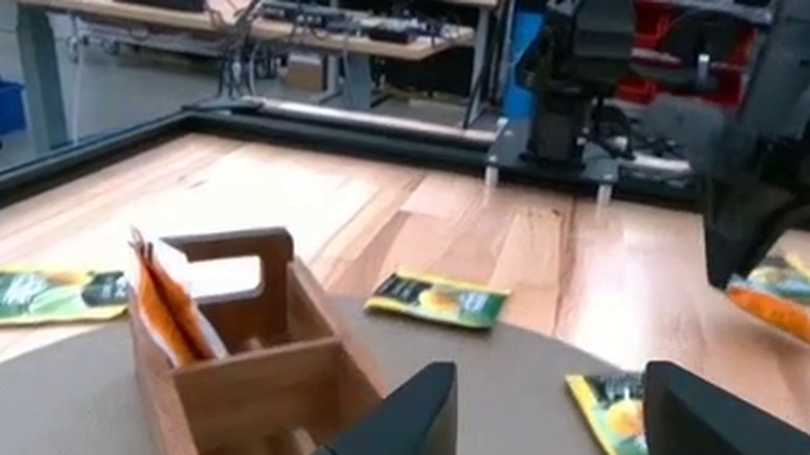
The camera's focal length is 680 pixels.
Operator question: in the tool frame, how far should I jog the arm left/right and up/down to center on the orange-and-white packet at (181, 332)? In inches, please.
Left by 5.1 inches; down by 2.1 inches.
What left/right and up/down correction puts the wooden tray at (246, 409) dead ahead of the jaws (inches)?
Left by 4.1 inches; down by 3.2 inches.
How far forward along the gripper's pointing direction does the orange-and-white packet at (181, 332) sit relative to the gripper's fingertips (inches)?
5.6 inches.
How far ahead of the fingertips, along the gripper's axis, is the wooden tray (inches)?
5.2 inches.
